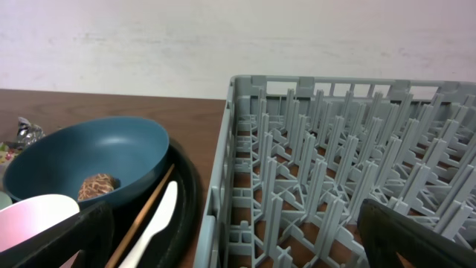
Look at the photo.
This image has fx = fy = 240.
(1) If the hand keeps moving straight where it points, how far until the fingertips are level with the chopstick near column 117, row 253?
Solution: 10.4 cm
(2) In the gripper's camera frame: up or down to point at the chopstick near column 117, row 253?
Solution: down
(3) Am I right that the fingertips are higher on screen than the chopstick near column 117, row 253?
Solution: yes
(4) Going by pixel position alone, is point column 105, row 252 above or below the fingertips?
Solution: below
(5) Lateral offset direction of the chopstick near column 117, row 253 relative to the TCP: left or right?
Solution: left
